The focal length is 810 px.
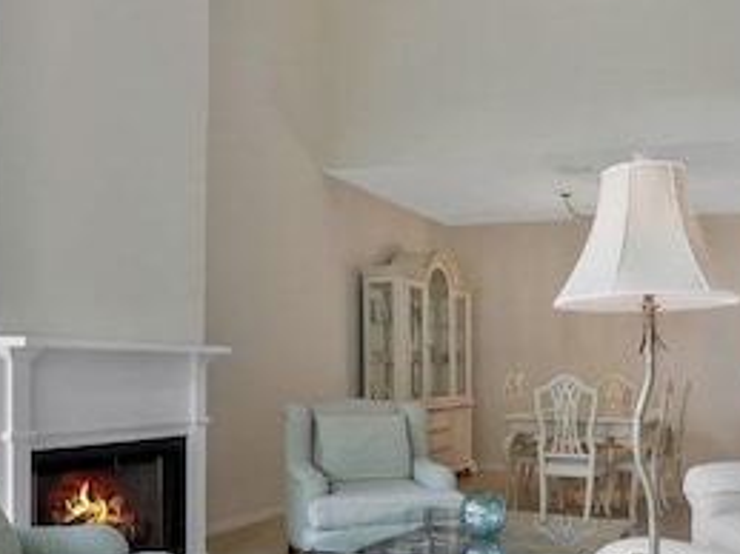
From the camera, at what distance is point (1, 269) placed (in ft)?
12.0

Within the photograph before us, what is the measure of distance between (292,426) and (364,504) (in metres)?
0.70

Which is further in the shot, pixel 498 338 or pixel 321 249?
pixel 498 338

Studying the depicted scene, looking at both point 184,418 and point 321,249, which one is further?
point 321,249

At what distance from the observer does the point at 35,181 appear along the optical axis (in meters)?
3.82

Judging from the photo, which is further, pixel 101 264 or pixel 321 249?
pixel 321 249

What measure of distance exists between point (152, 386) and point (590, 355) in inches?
175

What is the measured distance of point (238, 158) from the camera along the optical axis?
5341mm

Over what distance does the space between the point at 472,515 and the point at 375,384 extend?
3.58 meters

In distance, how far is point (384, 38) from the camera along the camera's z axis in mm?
5958

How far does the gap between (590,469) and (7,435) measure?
10.9 feet

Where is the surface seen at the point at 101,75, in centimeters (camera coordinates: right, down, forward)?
(-118, -89, 415)

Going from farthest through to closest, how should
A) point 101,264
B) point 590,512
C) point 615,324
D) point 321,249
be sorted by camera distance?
point 615,324, point 321,249, point 590,512, point 101,264

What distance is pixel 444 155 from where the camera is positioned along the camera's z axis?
5620 mm

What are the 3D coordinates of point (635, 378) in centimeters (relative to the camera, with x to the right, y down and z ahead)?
(252, 96, 732)

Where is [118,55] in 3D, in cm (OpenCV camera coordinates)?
(-113, -100, 424)

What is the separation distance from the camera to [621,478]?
6.14m

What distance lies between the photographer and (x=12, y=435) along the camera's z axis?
3549 mm

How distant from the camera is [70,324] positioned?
3904 mm

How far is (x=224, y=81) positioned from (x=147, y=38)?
899mm

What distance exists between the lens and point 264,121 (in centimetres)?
555

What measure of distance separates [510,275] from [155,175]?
4234mm

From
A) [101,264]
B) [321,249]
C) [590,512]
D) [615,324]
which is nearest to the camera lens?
[101,264]
